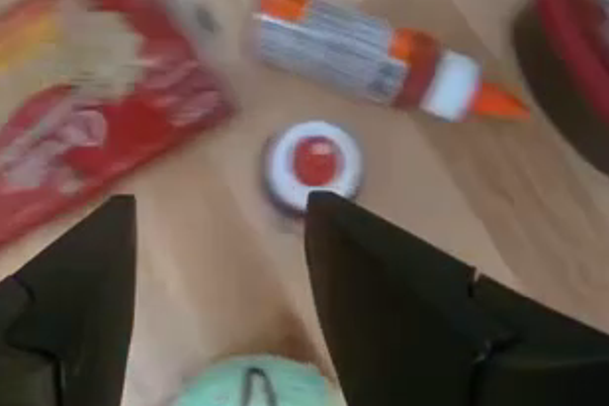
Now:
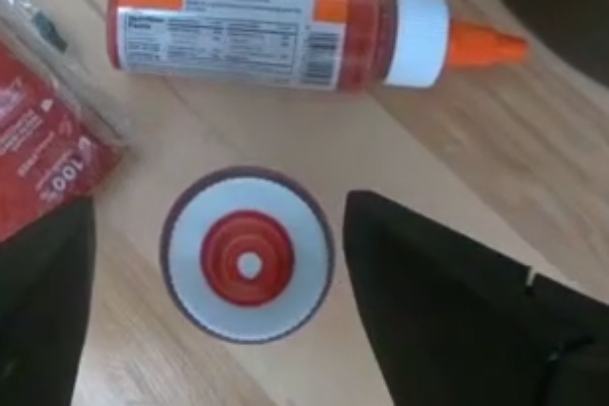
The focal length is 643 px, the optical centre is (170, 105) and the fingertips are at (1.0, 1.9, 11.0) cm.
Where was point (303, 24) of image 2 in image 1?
[380, 56]
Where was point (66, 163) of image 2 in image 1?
[194, 105]
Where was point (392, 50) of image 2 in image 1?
[435, 90]
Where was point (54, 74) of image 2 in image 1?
[199, 47]
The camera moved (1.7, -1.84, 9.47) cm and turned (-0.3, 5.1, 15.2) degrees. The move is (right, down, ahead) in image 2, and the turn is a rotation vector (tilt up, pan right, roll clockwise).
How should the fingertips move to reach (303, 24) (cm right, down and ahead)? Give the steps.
In image 1: (380, 56)
Lens distortion: small
With the camera's turn undone = (380, 56) rotated by (0.3, -5.1, -15.2) degrees = (299, 9)
Disparity in y = 9 − 24 = -15 px
Pixels from centre = 9 − 105 = -96 px
Depth = (focal length × move down − pixels from centre × move ahead) / disparity = (643 × (-1.84) − (-96) × 9.47) / (-15) = (-1183.12 − (-909.12)) / (-15) = -274 / (-15) = 18.3 cm
Right of the camera = (x − centre x) × depth / focal length = (303 − 170) × 18.3 / 643 = 3.8 cm
Down from the camera = (y − centre y) × depth / focal length = (24 − 105) × 18.3 / 643 = -2.3 cm
From the fingertips = (right, down, depth) − fingertips = (3.8, -2.3, 18.3) − (1.0, 1.9, 11.0) = (2.8, -4.2, 7.3) cm
Between the fingers? no
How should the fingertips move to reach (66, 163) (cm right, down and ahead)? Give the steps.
In image 1: (194, 105)
Lens distortion: small
With the camera's turn undone = (194, 105) rotated by (0.3, -5.1, -15.2) degrees = (136, 103)
Disparity in x = 136 − 66 = 70 px
Pixels from centre = 136 − 170 = -34 px
Depth = (focal length × move right − pixels from centre × move ahead) / disparity = (643 × 1.7 − (-34) × 9.47) / 70 = (1093.1 − (-321.98)) / 70 = 1415.08 / 70 = 20.2 cm
Right of the camera = (x − centre x) × depth / focal length = (66 − 170) × 20.2 / 643 = -3.3 cm
Down from the camera = (y − centre y) × depth / focal length = (163 − 105) × 20.2 / 643 = 1.8 cm
From the fingertips = (right, down, depth) − fingertips = (-3.3, 1.8, 20.2) − (1.0, 1.9, 11.0) = (-4.3, -0.1, 9.2) cm
Between the fingers? no
